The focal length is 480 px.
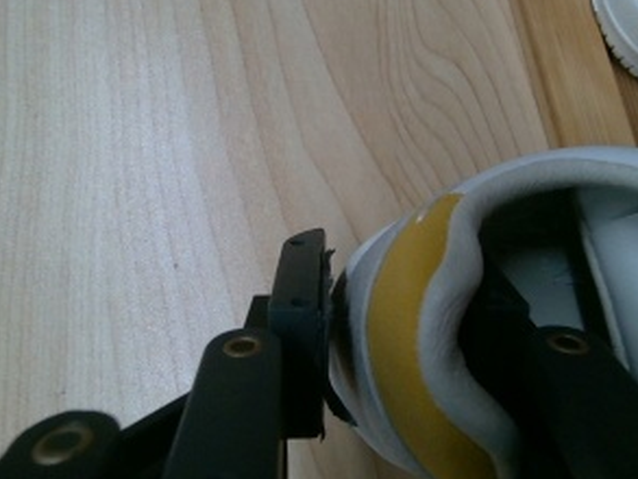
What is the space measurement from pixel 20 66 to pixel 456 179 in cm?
14.1

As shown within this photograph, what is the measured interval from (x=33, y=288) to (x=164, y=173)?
0.161 ft

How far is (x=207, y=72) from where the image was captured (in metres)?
0.150

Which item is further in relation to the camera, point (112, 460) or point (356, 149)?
point (356, 149)

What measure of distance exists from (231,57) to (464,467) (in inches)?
5.25

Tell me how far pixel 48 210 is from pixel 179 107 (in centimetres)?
4.9

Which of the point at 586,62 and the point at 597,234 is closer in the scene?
the point at 597,234

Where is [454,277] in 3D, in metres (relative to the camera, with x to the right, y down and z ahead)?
(0.019, 0.005, 0.067)

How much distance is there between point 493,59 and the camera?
150mm

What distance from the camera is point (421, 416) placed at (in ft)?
0.212

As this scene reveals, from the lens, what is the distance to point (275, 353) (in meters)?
0.070

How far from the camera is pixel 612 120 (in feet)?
0.460

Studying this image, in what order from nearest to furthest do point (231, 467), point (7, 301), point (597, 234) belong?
point (231, 467), point (597, 234), point (7, 301)

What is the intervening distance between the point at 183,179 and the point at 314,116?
0.145ft

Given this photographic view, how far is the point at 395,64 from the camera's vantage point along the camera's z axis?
5.91 inches

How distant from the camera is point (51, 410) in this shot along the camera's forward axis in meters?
0.131

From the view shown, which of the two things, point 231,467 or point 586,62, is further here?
point 586,62

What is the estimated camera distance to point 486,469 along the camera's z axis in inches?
2.49

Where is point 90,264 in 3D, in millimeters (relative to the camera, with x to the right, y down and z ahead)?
(-66, 7, 138)

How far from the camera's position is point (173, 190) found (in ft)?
0.467

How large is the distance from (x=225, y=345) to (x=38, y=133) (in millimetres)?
114

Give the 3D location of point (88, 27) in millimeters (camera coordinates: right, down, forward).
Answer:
(-74, -68, 154)

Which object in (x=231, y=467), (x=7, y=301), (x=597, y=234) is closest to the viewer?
(x=231, y=467)
